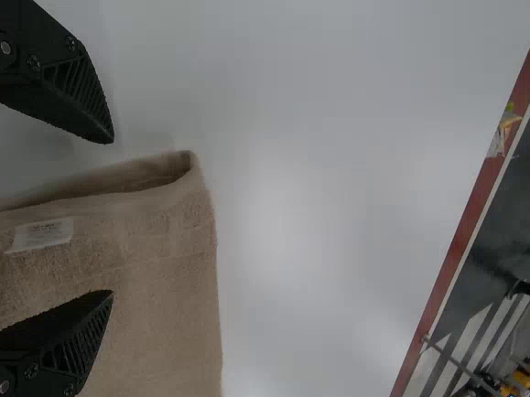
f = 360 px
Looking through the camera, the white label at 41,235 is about eighteen centimetres away.
